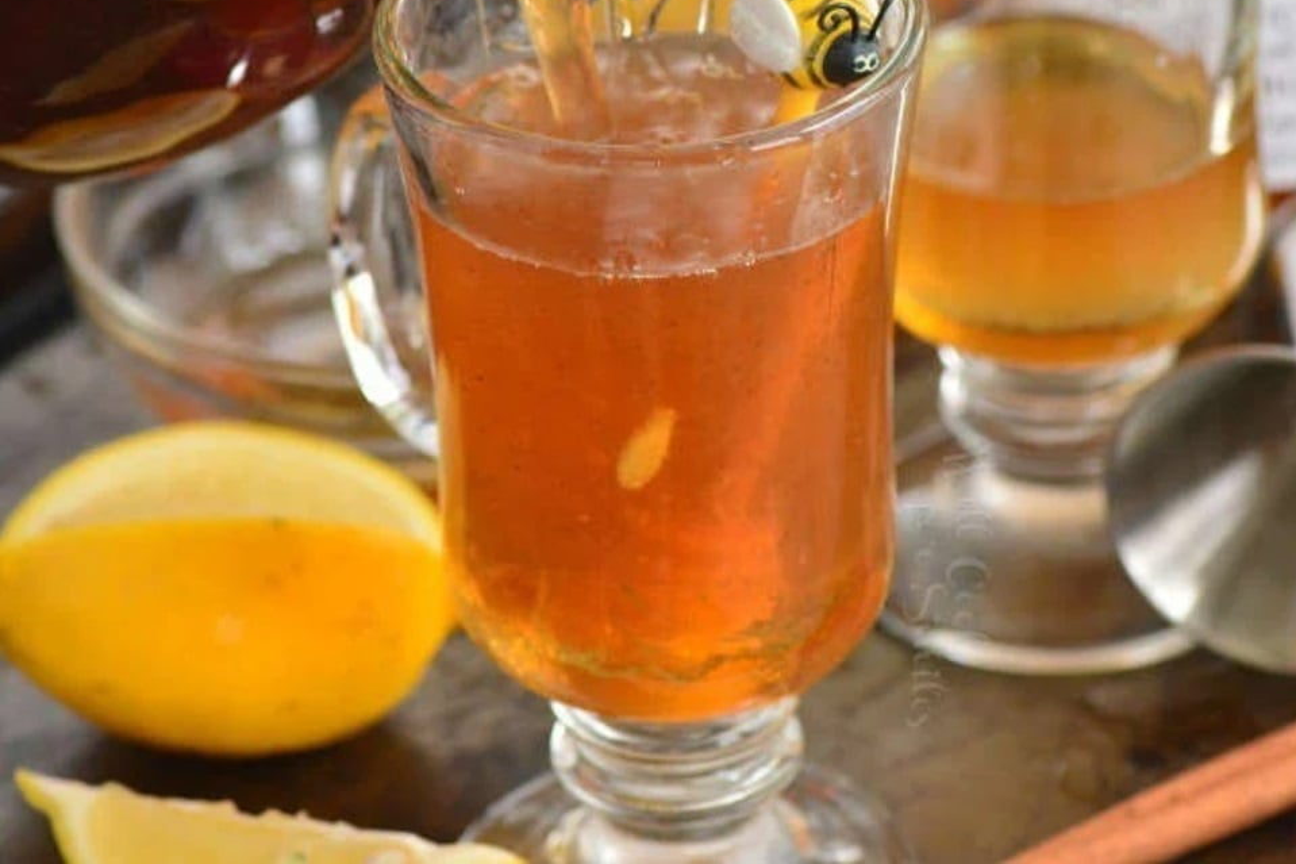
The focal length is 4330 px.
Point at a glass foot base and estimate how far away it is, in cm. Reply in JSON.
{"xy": [1014, 573], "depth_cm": 68.6}
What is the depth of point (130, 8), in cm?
56.5
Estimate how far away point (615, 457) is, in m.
0.561
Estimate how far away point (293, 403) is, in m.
0.680
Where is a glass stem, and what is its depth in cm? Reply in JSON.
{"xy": [675, 784], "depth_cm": 60.2}
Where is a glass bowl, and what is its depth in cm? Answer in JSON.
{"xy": [226, 285], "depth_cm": 75.8}
